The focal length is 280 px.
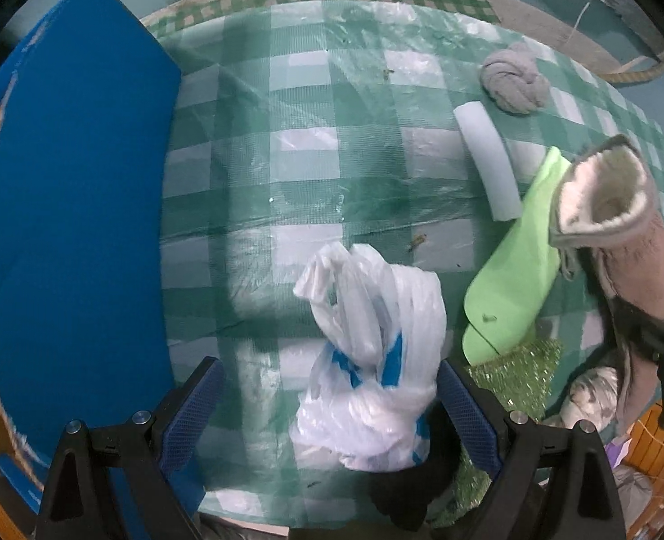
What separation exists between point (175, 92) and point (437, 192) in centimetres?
16.9

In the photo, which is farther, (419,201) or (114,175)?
(419,201)

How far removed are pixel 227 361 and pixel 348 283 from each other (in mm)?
91

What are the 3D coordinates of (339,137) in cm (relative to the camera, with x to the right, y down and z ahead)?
(0.4, -6.9, 13.1)

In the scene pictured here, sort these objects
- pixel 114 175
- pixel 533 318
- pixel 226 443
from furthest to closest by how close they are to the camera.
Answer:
1. pixel 226 443
2. pixel 533 318
3. pixel 114 175

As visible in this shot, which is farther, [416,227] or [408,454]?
[416,227]

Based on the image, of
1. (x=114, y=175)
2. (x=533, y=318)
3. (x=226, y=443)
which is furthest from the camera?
(x=226, y=443)

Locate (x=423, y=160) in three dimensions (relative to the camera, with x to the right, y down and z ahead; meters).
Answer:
(0.048, -0.057, 0.131)

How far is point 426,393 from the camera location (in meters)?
0.099

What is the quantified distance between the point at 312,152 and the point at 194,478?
0.716 ft

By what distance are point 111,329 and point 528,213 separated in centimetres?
21.3

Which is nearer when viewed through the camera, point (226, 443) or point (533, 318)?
point (533, 318)

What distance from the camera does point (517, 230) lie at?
0.122 metres

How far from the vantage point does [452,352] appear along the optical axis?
134 millimetres

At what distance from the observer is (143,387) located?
0.106 metres

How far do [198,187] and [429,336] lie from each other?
135 mm

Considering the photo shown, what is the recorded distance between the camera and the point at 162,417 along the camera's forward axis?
0.211 feet

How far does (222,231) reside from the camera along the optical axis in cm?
13.4

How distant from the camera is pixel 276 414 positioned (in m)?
0.137

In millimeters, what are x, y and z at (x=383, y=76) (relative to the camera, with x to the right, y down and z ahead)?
(30, -112, 129)

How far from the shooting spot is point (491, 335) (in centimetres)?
11.7

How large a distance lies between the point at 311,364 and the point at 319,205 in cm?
8.0

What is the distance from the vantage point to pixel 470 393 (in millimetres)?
79
